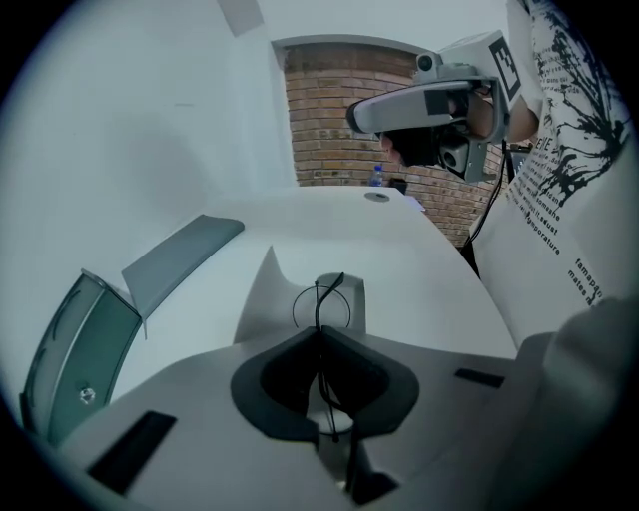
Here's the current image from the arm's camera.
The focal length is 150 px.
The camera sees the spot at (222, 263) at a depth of 21.3 centimeters.
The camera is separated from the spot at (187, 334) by 12.8 centimeters.
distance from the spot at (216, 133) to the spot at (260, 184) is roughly 36.1 centimeters
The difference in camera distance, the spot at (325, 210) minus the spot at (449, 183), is -54.0 centimeters.
